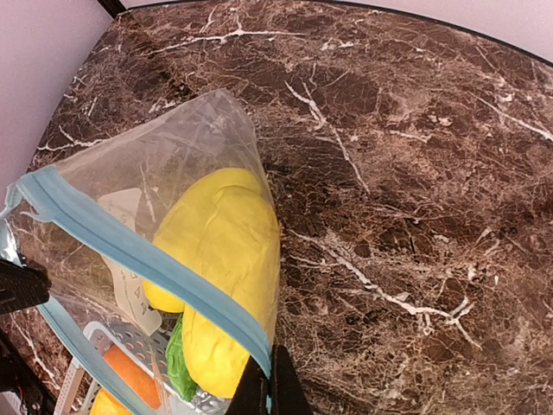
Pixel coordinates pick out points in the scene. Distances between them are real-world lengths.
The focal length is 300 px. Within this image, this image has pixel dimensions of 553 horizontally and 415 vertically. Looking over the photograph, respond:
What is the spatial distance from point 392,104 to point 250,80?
0.177 metres

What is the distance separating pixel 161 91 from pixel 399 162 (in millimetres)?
333

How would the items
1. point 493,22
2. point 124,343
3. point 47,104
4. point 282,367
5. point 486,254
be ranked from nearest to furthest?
point 282,367
point 124,343
point 486,254
point 493,22
point 47,104

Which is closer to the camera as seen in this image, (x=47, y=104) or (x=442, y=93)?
(x=442, y=93)

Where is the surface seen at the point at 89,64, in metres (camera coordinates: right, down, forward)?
(-0.362, -0.290, 0.475)

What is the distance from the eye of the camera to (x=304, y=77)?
1.100 ft

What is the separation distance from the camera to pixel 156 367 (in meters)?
0.211

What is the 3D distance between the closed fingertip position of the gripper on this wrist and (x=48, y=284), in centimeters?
9.7

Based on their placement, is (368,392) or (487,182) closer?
(368,392)

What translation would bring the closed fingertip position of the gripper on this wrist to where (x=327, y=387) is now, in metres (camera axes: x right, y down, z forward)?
(0.055, 0.118, 0.149)

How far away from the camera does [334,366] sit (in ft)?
0.809

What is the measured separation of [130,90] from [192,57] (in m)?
0.112

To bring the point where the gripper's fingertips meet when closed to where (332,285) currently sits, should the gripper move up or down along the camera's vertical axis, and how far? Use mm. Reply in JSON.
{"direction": "down", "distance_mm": 21}

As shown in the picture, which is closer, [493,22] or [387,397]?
[387,397]

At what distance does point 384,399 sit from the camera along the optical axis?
0.740ft

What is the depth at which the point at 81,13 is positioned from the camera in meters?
0.467

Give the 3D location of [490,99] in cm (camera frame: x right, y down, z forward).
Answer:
(26.7, -13.1, 27.1)

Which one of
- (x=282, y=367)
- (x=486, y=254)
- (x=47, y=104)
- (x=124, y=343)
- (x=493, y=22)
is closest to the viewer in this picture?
(x=282, y=367)

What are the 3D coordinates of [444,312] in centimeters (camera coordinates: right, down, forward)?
(16.6, 9.8, 23.4)

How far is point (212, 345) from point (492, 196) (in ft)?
0.966

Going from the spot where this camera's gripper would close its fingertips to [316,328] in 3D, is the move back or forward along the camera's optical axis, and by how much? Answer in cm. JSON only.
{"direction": "forward", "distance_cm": 16.7}

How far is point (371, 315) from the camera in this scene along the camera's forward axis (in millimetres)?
252

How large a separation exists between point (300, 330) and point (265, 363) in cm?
19.9

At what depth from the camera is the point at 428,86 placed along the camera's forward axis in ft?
0.966

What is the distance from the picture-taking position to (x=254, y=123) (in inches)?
13.15

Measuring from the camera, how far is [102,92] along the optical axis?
1.414ft

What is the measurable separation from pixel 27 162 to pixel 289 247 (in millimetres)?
577
